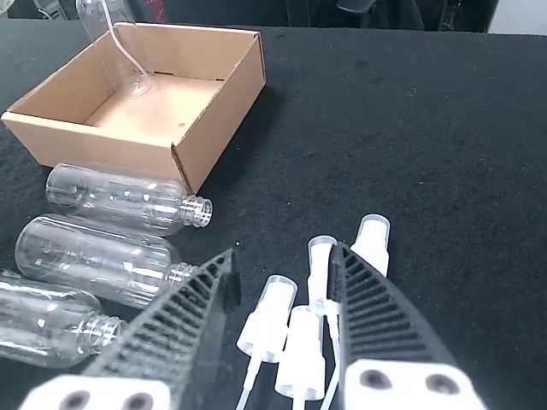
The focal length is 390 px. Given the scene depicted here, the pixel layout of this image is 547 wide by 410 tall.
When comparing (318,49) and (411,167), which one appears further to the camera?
(318,49)

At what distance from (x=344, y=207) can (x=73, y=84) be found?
0.763 ft

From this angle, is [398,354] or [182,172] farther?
[182,172]

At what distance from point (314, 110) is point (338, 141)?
0.138 ft

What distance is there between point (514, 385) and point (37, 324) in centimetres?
22.6

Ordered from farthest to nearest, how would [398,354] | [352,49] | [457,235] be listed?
[352,49]
[457,235]
[398,354]

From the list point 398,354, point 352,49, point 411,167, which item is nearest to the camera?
point 398,354

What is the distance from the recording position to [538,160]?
0.836ft

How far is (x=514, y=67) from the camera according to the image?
1.041 feet

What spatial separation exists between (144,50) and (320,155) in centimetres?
18.3

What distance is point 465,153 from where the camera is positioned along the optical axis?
0.266 m

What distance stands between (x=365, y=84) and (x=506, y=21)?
2.623 feet

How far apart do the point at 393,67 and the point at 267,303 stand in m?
0.243

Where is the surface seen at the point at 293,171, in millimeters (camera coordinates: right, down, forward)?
(18, -21, 275)

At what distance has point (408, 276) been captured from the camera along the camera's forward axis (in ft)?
0.706

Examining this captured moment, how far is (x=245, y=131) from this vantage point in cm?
30.7

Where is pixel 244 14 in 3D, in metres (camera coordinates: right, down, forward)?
(-0.036, -0.291, 0.605)

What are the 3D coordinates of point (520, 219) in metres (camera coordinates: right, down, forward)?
(0.149, 0.011, 0.229)

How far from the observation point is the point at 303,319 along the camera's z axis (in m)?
0.198

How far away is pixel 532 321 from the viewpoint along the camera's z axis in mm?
193

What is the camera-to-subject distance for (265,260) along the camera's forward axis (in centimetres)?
23.2

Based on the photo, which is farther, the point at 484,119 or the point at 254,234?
the point at 484,119

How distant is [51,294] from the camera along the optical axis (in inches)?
7.81
